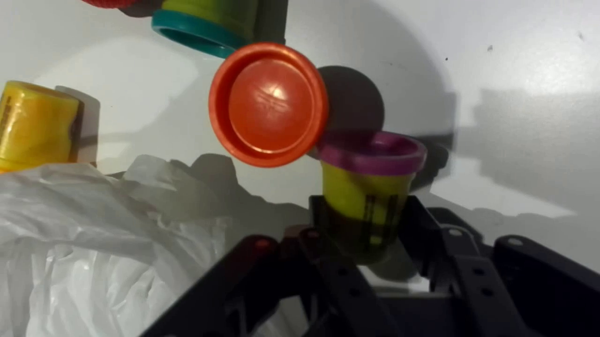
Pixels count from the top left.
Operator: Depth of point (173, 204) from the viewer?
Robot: 16.4 centimeters or so.
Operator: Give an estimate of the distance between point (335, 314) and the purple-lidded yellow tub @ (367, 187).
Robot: 6.9 centimeters
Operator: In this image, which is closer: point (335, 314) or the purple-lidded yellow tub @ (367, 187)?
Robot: Looks like point (335, 314).
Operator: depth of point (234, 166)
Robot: 21.4 centimeters.
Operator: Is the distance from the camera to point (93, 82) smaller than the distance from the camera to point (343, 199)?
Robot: no
